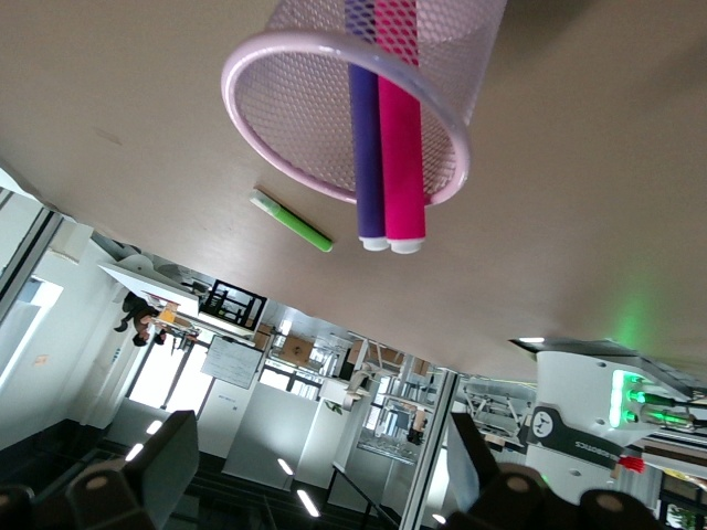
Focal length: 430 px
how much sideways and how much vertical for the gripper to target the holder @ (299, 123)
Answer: I'd say 13 millimetres to the left and 117 millimetres up.
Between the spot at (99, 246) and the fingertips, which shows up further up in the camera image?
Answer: In the camera image, the spot at (99, 246) appears further up.
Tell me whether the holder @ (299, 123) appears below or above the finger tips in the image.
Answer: The holder @ (299, 123) appears above the finger tips in the image.
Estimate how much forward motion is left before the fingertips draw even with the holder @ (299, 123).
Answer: It's 28 millimetres.
